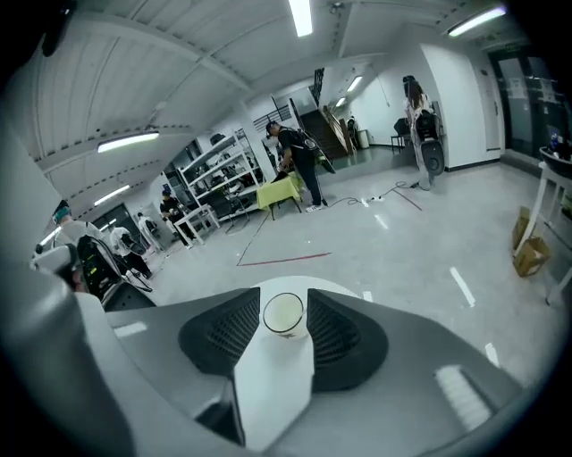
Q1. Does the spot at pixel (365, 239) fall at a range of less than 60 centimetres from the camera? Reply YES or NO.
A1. NO

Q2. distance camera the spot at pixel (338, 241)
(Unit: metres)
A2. 1.543

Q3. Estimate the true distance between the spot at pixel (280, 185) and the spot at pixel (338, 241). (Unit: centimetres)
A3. 139.0

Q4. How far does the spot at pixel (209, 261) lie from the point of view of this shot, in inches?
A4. 93.5

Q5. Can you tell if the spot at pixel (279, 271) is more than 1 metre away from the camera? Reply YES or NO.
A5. YES

